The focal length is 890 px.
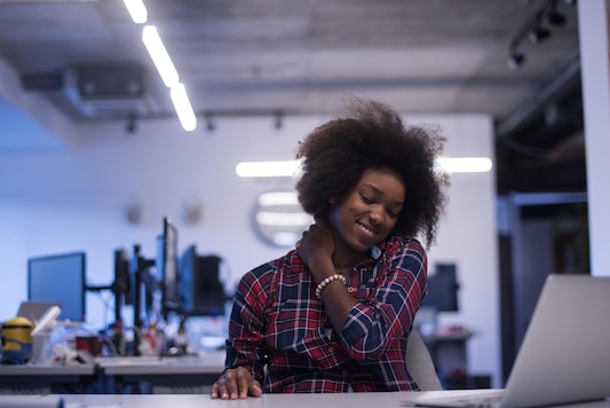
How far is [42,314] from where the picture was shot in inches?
171

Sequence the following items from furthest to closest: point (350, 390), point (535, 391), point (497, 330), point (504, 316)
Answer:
point (504, 316) > point (497, 330) > point (350, 390) > point (535, 391)

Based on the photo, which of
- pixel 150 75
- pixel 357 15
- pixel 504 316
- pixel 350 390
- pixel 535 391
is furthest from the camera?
pixel 504 316

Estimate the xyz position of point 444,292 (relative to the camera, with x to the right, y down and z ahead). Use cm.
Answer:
(130, 83, 833)

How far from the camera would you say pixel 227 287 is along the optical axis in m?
9.71

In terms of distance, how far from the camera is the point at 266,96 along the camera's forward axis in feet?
30.4

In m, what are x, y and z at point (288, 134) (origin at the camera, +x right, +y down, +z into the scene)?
(-0.18, -0.78, 10.03)

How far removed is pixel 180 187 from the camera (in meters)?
9.95

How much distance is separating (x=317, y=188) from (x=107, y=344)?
118 inches

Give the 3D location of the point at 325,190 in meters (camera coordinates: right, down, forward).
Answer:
(0.06, -0.04, 2.39)

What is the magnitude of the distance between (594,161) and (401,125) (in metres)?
2.76

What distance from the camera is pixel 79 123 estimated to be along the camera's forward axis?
10.1 metres

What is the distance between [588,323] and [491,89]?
7914 millimetres

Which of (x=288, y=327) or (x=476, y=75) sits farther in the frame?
(x=476, y=75)

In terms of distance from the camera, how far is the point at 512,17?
6.96 meters

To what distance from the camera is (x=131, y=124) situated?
991cm

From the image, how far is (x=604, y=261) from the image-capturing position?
479 cm

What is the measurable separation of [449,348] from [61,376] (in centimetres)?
591

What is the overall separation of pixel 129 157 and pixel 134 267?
15.2ft

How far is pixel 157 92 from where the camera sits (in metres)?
8.95

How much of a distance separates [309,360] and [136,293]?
311 cm

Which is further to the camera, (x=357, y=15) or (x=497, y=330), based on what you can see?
(x=497, y=330)
